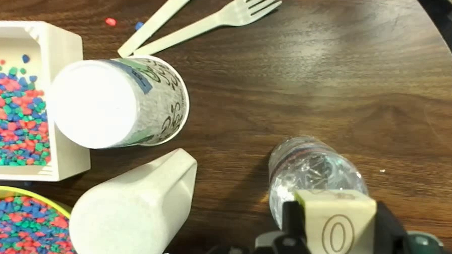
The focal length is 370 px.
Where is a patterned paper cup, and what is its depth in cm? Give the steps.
Location: (156, 104)
Endpoints: (116, 58), (121, 146)
Size in the image = sqrt((121 - 116)^2 + (146 - 58)^2) = 88 px
Actual size: about 6.5 cm
Distance = focal length * actual size / size in the image = 370 * 6.5 / 88 = 27.3 cm
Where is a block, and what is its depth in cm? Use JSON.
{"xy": [340, 235], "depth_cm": 16.0}
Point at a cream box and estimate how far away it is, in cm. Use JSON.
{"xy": [65, 54], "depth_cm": 33.2}
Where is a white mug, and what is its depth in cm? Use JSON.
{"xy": [117, 226], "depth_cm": 29.1}
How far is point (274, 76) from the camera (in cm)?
36.8
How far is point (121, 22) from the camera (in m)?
0.36
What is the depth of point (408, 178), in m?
0.39
